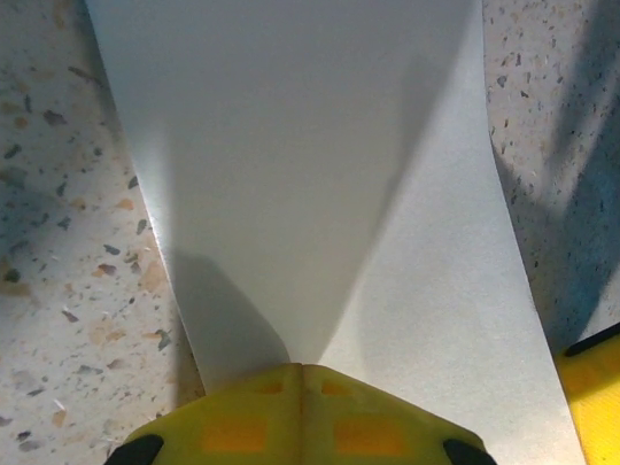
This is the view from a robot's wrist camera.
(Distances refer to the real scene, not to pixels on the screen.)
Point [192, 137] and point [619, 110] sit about 16.9 cm from each other.
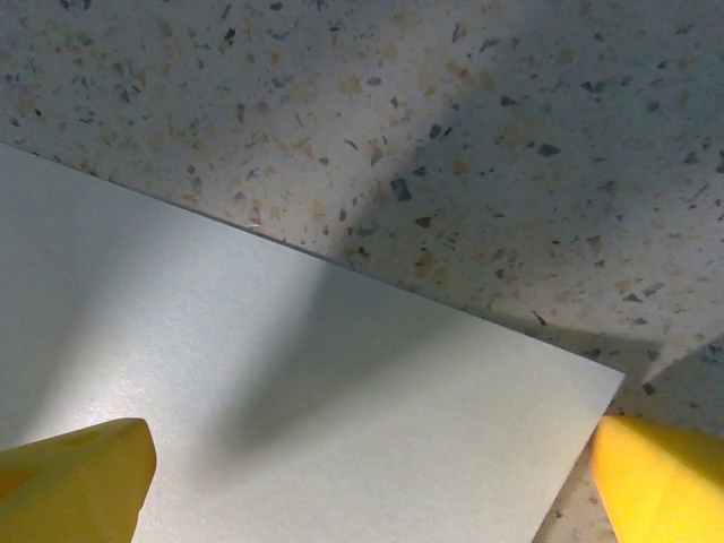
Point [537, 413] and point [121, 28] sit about 11.7 cm from each other.
